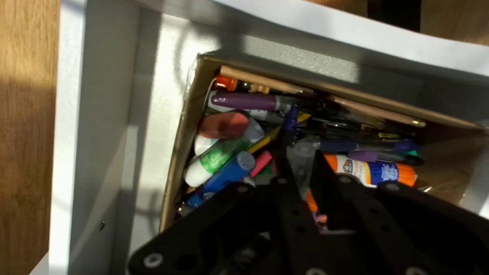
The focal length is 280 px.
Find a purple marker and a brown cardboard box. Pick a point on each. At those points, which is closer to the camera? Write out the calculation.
Purple marker: pixel (237, 100), depth ≈ 21.5 cm
Brown cardboard box: pixel (452, 136), depth ≈ 23.8 cm
Comparison: 21.5 < 23.8
Answer: purple marker
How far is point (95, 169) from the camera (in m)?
0.20
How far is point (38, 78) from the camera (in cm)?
55.8
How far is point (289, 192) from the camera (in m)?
0.12
